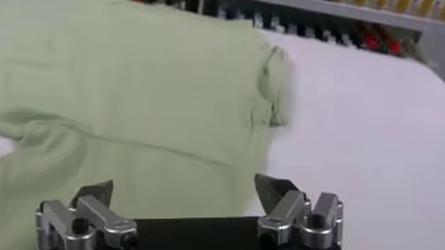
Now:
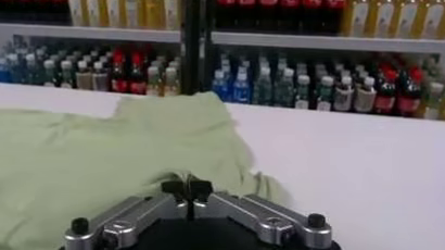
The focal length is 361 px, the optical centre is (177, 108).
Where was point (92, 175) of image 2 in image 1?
[109, 49]
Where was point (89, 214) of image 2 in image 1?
[107, 70]
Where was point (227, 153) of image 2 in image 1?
[223, 53]
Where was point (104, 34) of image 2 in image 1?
out of view
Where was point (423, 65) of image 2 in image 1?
[403, 43]
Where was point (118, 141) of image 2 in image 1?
[130, 32]
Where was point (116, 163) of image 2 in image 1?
[129, 45]
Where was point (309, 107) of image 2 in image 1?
hidden
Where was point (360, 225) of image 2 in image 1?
[324, 107]
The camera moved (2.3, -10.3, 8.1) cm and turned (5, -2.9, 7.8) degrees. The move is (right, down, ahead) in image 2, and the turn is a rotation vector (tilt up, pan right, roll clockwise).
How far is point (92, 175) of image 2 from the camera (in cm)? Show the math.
Match in image 1: (109, 49)
Lens distortion: small
Corrected for the turn = (109, 49) rotated by (-5, 2.9, -7.8) degrees = (123, 90)
Shift in y = 90 − 175 = -85 px
Pixels from centre = 90 − 108 = -18 px
Depth = (focal length × move down − pixels from centre × move ahead) ÷ shift = (361 × (-10.3) − (-18) × 8.1) ÷ (-85) = (-3718.3 − (-145.8)) ÷ (-85) = -3572.5 ÷ (-85) = 42.0 cm
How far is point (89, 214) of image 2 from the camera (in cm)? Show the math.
Match in image 1: (107, 70)
Lens distortion: small
Corrected for the turn = (107, 70) rotated by (-5, 2.9, -7.8) degrees = (124, 110)
Shift in y = 110 − 214 = -104 px
Pixels from centre = 110 − 108 = 2 px
Depth = (focal length × move down − pixels from centre × move ahead) ÷ shift = (361 × (-10.3) − 2 × 8.1) ÷ (-104) = (-3718.3 − 16.2) ÷ (-104) = -3734.5 ÷ (-104) = 35.9 cm
